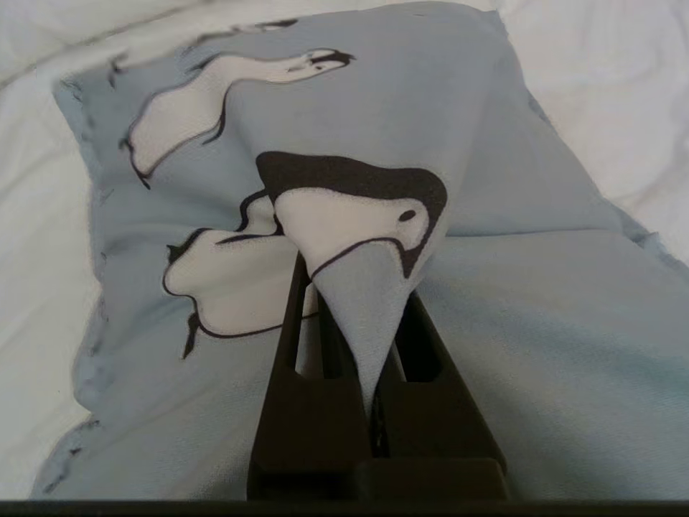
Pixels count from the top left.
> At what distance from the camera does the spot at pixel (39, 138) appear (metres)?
0.608m
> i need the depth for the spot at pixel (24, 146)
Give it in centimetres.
60.9cm
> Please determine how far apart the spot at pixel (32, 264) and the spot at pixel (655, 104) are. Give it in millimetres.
673mm
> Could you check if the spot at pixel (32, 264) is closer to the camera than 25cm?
No
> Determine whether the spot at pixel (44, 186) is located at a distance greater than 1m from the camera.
No
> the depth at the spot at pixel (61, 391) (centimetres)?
39.8cm
